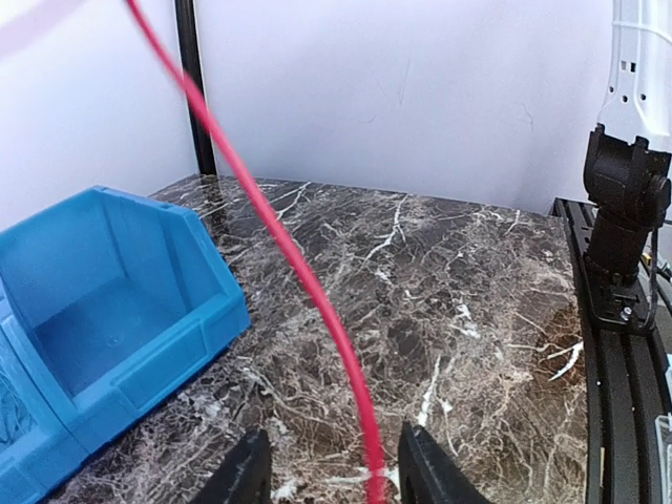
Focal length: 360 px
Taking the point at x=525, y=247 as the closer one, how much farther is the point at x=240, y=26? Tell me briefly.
About 22.9 centimetres further away.
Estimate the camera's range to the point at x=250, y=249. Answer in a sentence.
I'd say 41.7 centimetres.
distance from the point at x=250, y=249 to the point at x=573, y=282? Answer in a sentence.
It's about 36.1 centimetres.
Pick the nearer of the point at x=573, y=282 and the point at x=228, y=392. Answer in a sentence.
Pretty sure it's the point at x=228, y=392.
